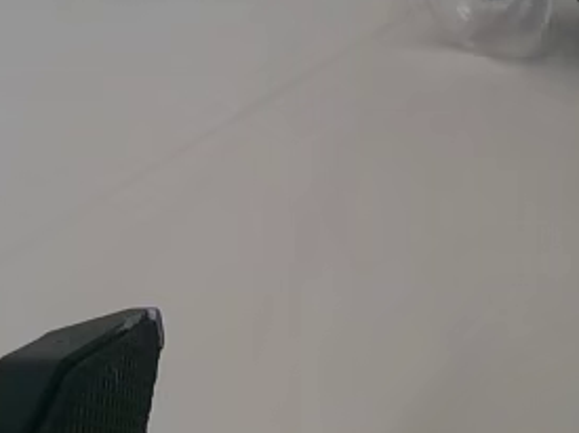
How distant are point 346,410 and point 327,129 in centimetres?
15.8

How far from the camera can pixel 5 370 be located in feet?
0.259

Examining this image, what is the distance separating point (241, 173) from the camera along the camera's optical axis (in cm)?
34.2

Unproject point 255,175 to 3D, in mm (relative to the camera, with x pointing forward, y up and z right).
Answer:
(339, 16, -13)

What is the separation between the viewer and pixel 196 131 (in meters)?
0.377

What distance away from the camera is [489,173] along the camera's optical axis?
315mm

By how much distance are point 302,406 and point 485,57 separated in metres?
0.222

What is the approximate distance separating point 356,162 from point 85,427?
264 mm

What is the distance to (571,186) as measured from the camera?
300 millimetres

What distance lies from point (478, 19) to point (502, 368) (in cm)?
20.8

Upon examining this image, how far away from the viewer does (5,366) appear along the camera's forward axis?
3.14 inches

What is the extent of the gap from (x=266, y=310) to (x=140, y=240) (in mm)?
68

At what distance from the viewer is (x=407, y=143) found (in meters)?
0.341

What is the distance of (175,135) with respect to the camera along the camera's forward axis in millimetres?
376

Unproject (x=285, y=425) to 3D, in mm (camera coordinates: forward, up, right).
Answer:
(231, -59, -1)

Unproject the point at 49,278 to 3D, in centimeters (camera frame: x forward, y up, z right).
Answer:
(30.5, -2.3, -8.5)

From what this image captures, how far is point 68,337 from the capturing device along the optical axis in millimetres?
89
